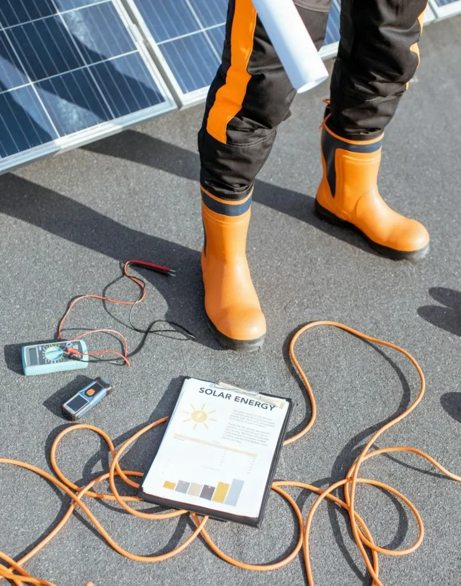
How wide is the multimeter at pixel [54, 357], so I know how far to open the claw? (Unit: meters) Reply in plain English.
The multimeter at pixel [54, 357] measures 0.06 m across.

How wide is the clipboard at pixel [210, 448], so I know how far to open the claw? (Unit: meters) Reply in plain English.
The clipboard at pixel [210, 448] measures 0.24 m across.

How wide is the yellow rubber boot at pixel [230, 275], so I know how far to open the claw? (Unit: meters) Reply in plain English.
The yellow rubber boot at pixel [230, 275] measures 0.09 m across.

